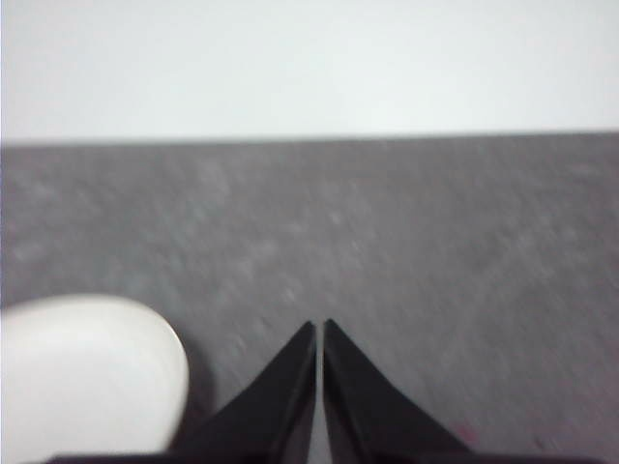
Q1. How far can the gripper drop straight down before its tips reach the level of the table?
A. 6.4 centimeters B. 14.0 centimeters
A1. B

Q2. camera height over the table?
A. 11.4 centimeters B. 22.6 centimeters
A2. B

